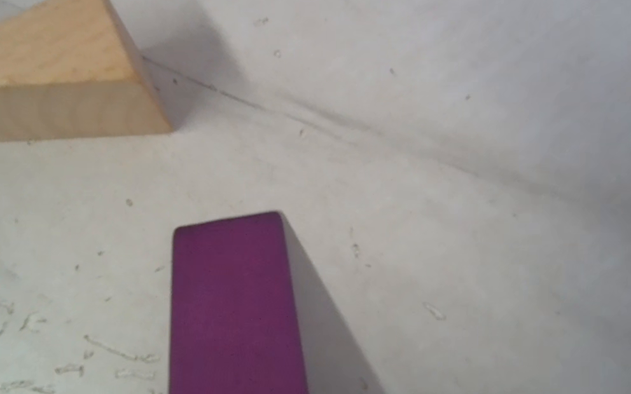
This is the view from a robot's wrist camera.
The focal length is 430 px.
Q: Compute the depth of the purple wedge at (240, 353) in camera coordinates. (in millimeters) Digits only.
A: 90
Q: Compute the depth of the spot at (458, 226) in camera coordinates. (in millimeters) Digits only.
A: 119
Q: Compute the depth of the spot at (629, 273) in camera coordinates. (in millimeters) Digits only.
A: 119
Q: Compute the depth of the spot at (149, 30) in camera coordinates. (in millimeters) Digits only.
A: 128
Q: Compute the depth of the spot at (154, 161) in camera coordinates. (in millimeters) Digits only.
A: 118
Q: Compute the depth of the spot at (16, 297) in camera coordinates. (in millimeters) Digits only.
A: 105
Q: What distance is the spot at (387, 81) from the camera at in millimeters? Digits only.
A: 129
